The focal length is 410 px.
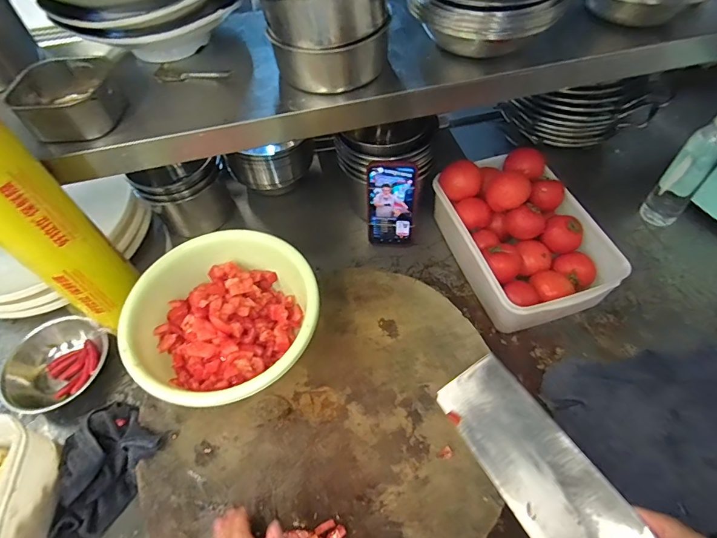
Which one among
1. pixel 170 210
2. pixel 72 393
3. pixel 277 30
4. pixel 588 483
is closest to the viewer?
pixel 588 483

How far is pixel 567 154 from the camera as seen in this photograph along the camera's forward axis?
0.81 metres

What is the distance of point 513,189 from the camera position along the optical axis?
2.050 feet

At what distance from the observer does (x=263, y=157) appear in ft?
2.41

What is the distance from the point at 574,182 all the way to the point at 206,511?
0.81 meters

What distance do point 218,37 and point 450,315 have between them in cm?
51.6

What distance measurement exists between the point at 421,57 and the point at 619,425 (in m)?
0.55

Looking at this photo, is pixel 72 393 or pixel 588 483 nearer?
pixel 588 483

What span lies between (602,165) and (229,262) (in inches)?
29.87

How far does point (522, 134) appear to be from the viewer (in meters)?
0.77

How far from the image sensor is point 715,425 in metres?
0.54

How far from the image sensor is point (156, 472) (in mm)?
458

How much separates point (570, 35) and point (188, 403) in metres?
0.69

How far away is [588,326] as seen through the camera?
0.62 meters

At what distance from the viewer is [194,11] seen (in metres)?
0.55

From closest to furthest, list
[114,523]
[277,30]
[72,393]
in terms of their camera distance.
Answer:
[277,30] → [114,523] → [72,393]

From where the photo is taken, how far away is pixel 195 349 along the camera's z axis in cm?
47.7

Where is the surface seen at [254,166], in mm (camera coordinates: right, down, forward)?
(-189, -186, 742)

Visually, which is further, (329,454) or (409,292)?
(409,292)

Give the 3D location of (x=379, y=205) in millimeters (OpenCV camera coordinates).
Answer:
(34, -104, 673)

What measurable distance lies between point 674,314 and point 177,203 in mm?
821

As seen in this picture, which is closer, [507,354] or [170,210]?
[507,354]

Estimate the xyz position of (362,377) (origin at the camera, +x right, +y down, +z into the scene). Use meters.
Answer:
(0.005, 0.137, 0.517)
